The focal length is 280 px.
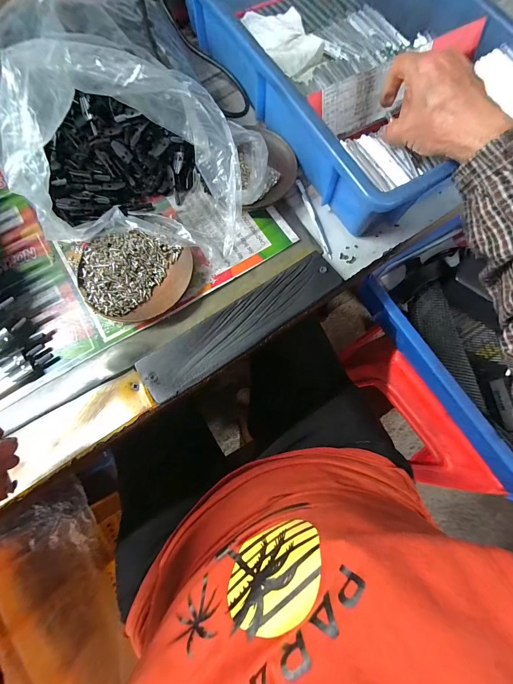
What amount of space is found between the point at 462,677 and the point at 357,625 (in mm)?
48

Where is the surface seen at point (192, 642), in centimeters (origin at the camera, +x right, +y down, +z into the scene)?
(-4.6, 21.5, 20.0)

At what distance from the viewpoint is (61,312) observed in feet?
0.95

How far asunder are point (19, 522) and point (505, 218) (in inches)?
29.55

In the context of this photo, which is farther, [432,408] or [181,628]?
[432,408]

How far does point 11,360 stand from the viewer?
26.6cm

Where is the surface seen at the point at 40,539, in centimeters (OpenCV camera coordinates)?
(-38.3, 35.2, 49.5)

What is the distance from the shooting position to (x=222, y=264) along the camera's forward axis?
309 mm

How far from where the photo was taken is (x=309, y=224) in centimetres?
32.8

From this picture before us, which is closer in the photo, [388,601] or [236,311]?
[388,601]

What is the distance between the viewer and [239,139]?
1.000 feet

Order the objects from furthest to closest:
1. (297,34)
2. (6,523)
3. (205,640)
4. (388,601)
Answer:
(6,523), (297,34), (205,640), (388,601)

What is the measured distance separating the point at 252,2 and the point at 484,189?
18.07 inches

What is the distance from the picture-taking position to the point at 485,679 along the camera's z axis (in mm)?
116

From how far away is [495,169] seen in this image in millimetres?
217

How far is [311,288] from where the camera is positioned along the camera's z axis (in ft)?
0.97

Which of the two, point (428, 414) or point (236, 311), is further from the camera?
point (428, 414)

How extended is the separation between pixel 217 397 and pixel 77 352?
62.2 centimetres

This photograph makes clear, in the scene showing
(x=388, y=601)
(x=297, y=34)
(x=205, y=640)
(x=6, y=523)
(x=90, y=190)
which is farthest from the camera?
(x=6, y=523)

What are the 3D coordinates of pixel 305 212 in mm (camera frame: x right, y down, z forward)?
(58, -154, 332)

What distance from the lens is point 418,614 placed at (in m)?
0.14

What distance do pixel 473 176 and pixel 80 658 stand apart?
2.788 ft

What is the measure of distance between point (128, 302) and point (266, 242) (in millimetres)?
162
